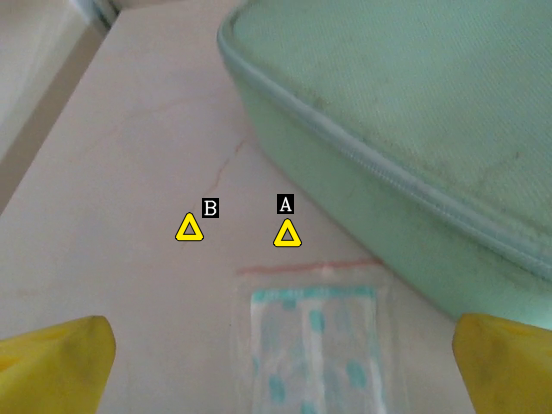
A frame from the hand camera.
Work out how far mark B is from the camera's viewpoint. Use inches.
about 9.1 in
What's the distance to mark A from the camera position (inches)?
about 8.3 in
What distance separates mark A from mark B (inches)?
about 2.7 in
